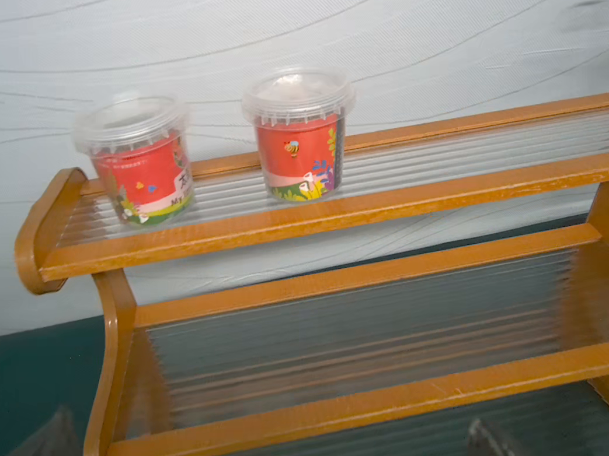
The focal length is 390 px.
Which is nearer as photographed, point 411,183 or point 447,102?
point 411,183

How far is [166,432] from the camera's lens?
0.278m

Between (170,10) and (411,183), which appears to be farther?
(170,10)

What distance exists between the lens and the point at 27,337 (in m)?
0.554

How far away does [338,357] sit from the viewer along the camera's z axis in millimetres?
331

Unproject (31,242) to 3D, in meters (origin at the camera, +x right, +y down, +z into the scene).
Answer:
(-0.157, 0.008, 0.213)

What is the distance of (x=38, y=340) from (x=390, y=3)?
2.103 feet

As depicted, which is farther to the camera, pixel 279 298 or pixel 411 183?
pixel 279 298

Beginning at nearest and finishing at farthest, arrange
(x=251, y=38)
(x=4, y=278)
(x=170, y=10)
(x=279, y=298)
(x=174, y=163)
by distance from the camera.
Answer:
1. (x=174, y=163)
2. (x=279, y=298)
3. (x=170, y=10)
4. (x=251, y=38)
5. (x=4, y=278)

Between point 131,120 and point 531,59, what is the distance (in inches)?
21.40

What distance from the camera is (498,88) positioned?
564 millimetres

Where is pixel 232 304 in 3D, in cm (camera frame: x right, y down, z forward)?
(-7.0, 6.7, 37.1)

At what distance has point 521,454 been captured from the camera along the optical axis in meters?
0.084

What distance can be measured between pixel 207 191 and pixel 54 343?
436 millimetres

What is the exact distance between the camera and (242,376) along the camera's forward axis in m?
0.319

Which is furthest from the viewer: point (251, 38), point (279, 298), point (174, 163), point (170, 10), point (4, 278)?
point (4, 278)

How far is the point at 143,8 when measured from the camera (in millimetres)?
406

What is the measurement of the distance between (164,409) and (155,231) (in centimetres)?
14.0

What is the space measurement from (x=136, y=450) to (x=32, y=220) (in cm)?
16.2

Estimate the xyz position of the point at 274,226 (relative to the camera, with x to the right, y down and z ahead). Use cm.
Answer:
(-1.9, -0.1, 23.3)

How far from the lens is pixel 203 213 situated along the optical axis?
25.5 centimetres

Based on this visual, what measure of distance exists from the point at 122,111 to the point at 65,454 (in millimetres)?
204

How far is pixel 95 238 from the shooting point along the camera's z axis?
0.241m
